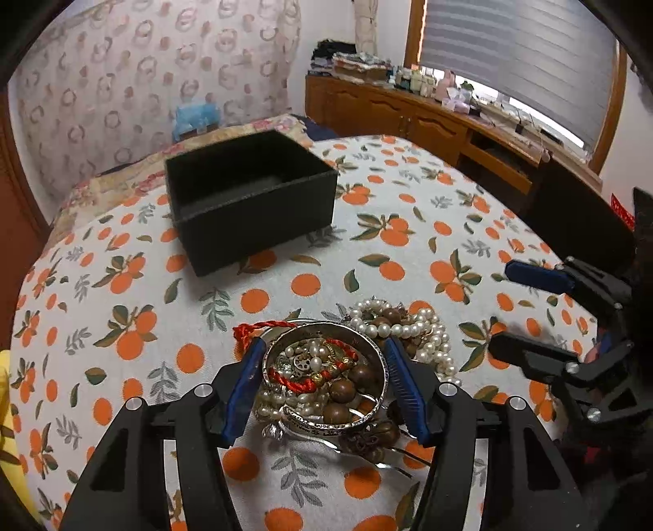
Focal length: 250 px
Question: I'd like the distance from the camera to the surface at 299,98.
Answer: It's 181.3 centimeters away.

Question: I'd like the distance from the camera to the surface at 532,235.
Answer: It's 26.9 centimeters away.

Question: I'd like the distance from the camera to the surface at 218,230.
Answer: It's 16.1 centimeters away.

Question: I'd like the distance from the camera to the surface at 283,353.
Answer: It's 13.1 centimeters away.

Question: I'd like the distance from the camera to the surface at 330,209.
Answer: It's 21.1 centimeters away.

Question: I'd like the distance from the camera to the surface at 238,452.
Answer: It's 11.0 centimeters away.

